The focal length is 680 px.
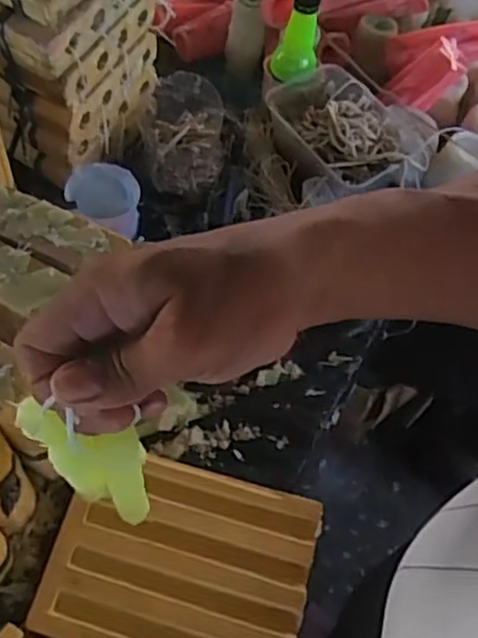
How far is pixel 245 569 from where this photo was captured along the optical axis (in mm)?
595

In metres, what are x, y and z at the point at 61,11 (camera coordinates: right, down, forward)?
(-0.164, -0.285, 0.610)

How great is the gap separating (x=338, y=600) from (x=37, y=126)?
103.9cm

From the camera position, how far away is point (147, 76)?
0.79 meters

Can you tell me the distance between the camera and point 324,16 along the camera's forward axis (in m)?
0.91

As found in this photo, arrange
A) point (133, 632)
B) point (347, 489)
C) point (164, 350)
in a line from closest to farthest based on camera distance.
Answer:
point (164, 350), point (133, 632), point (347, 489)

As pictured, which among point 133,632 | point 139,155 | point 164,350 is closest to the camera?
point 164,350

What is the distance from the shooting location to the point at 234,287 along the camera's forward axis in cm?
26.6

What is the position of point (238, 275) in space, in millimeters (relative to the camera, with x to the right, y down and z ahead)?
(-1, -17, 268)

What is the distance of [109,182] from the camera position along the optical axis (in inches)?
28.33

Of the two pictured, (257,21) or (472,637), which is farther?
(257,21)

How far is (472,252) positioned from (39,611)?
17.76 inches

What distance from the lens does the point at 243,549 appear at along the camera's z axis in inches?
23.72

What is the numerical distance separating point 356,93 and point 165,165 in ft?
0.82

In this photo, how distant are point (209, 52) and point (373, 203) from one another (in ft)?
2.54

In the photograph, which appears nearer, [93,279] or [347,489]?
[93,279]

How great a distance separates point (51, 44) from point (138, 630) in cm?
52.0

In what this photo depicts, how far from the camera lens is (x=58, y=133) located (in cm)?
73.3

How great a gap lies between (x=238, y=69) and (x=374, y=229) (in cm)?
74.1

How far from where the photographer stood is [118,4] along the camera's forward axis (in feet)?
2.19

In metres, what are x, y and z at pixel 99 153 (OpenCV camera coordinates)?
(-0.161, -0.191, 0.768)

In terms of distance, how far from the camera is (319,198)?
0.77 m

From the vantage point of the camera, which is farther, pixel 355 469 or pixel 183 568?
pixel 355 469
